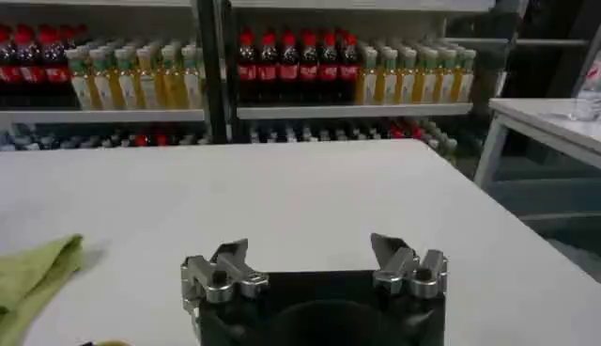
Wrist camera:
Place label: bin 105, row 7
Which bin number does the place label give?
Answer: The place label gives bin 105.
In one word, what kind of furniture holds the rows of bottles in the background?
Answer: Shelves
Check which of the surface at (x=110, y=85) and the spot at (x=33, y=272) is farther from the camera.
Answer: The surface at (x=110, y=85)
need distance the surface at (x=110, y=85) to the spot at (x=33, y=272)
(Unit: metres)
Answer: ~0.906 meters
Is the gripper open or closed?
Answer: The gripper is open.
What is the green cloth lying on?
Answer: The green cloth is lying on the white table.
